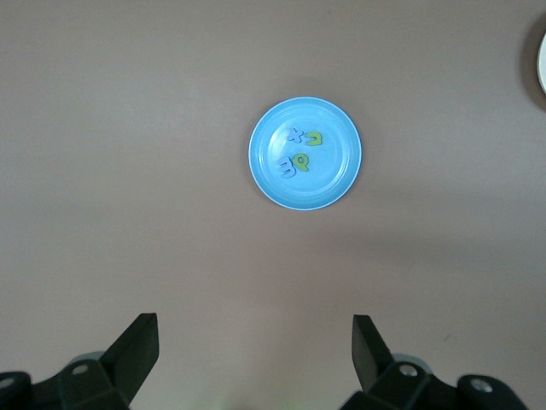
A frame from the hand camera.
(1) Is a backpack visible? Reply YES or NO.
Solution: NO
(2) What's the distance from my viewpoint to the spot at (462, 260)? Report lengths in millimetres. Digits only.
Solution: 633
(3) What distance is there between the spot at (513, 96) and the spot at (464, 143)? Report lengths in millimetres. Digits only.
Solution: 110
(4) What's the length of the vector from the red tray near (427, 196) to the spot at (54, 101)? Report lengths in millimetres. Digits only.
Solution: Not in view
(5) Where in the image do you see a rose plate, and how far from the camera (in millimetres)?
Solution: No rose plate visible
